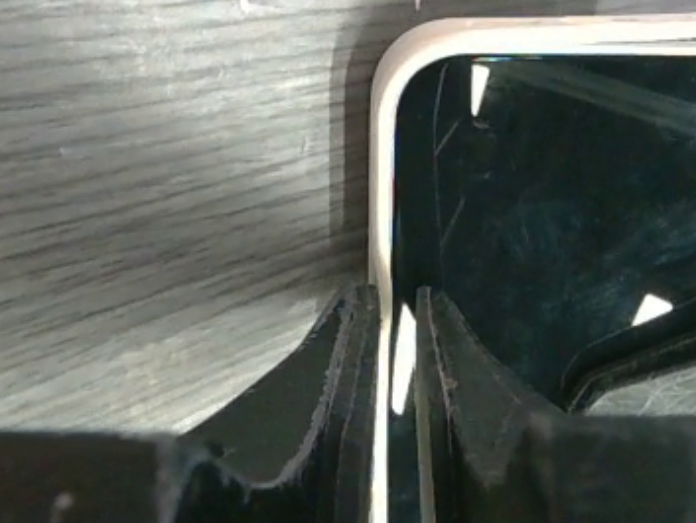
point x=135, y=237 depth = 12.0 cm
direct distance point x=422, y=133–point x=48, y=87 = 5.7 cm
point x=576, y=373 z-depth = 16.5 cm
closer to viewer point x=409, y=431 vs point x=204, y=298 = Point x=204, y=298
point x=48, y=87 camera distance = 10.0 cm
point x=422, y=133 distance to camera = 12.7 cm
straight-line distance point x=204, y=298 to point x=135, y=237 = 1.9 cm
measured distance point x=409, y=431 to point x=576, y=373 = 3.8 cm
